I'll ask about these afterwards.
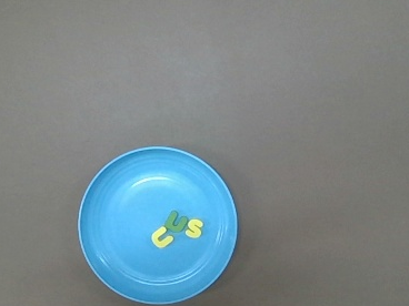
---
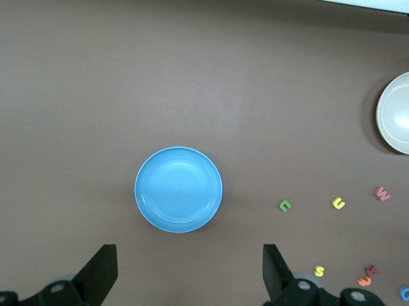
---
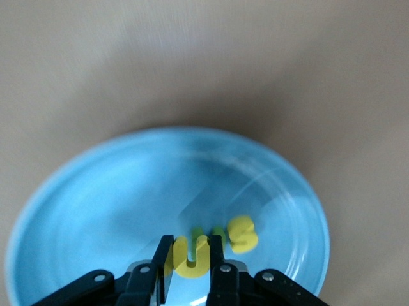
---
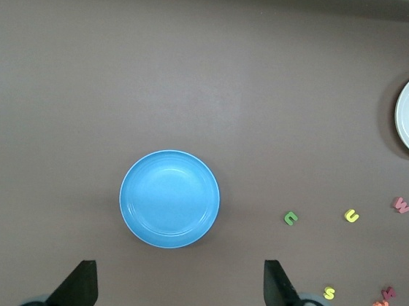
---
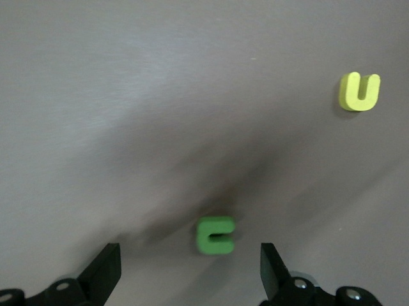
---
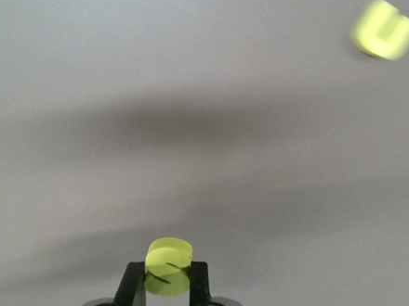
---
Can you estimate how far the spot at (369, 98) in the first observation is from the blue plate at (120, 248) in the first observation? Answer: 37.1 centimeters
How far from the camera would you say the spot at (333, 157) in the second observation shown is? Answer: 59.5 centimeters
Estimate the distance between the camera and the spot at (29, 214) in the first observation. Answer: 54.6 centimeters
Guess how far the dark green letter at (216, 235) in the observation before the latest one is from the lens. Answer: 16.6 centimeters
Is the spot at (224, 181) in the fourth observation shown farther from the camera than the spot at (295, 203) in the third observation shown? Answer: yes
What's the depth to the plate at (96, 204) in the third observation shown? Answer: 15.1 centimeters
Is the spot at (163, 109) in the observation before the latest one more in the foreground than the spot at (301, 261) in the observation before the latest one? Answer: yes
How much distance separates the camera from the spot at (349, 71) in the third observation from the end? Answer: 59.6 centimeters
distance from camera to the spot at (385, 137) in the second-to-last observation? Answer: 17.3 centimeters
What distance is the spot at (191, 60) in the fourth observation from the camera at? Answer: 57.4 centimeters
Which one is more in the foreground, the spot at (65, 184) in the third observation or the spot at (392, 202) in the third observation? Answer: the spot at (65, 184) in the third observation
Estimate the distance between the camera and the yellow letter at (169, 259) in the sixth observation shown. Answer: 14.6 centimeters
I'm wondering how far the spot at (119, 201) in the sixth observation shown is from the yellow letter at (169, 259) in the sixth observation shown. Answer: 6.8 centimeters
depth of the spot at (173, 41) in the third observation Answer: 13.5 centimeters
